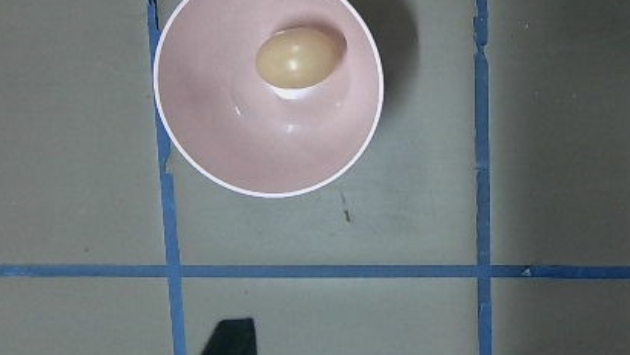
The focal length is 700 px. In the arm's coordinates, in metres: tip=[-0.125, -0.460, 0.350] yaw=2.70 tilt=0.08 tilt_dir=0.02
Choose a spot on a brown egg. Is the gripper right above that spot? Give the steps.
Brown egg: at (297, 57)
Going straight down, the gripper lands at: (466, 90)
Error right in the picture ≈ -0.113 m
Error up in the picture ≈ 0.029 m
Picture right, in the arm's axes = (cos(yaw), sin(yaw)) = (cos(2.70), sin(2.70)) = (-0.904, 0.427)
Picture up, in the arm's axes = (-sin(yaw), cos(yaw)) = (-0.427, -0.904)
Move = error right * picture right + error up * picture up = -0.113 * (-0.904, 0.427) + 0.029 * (-0.427, -0.904) = (0.090, -0.074) m
Goal = tip + move = (-0.125, -0.460) + (0.090, -0.074) = (-0.035, -0.534) m
Distance to move = sqrt(0.090^2 + (-0.074)^2) = 0.117 m
Lined up (within 0.02 m)? 0.117 >= 0.02, so no
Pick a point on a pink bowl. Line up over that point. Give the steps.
Pink bowl: at (260, 143)
Going straight down, the gripper lands at: (466, 90)
Error right in the picture ≈ -0.145 m
Error up in the picture ≈ -0.034 m
Picture right, in the arm's axes = (cos(yaw), sin(yaw)) = (cos(2.70), sin(2.70)) = (-0.904, 0.427)
Picture up, in the arm's axes = (-sin(yaw), cos(yaw)) = (-0.427, -0.904)
Move = error right * picture right + error up * picture up = -0.145 * (-0.904, 0.427) + (-0.034) * (-0.427, -0.904) = (0.146, -0.031) m
Goal = tip + move = (-0.125, -0.460) + (0.146, -0.031) = (0.021, -0.491) m
Distance to move = sqrt(0.146^2 + (-0.031)^2) = 0.149 m
Already lined up (within 0.02 m)? 0.149 >= 0.02, so no
